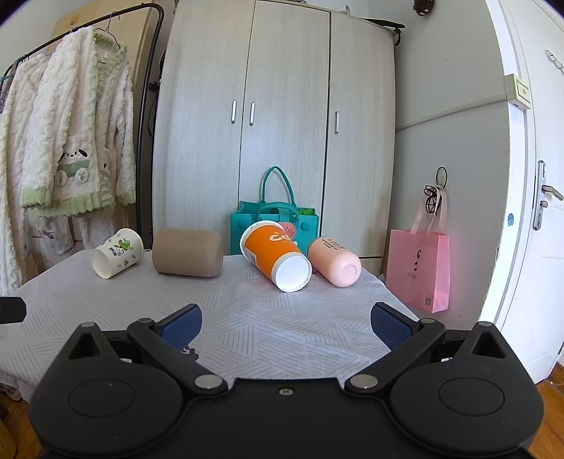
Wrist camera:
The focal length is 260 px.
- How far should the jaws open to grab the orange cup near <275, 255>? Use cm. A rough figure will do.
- 7cm
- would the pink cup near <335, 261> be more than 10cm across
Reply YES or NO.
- NO
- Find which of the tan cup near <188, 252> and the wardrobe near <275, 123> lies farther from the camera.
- the wardrobe
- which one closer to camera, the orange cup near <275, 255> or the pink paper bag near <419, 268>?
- the orange cup
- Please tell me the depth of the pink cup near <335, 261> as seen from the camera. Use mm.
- 395mm
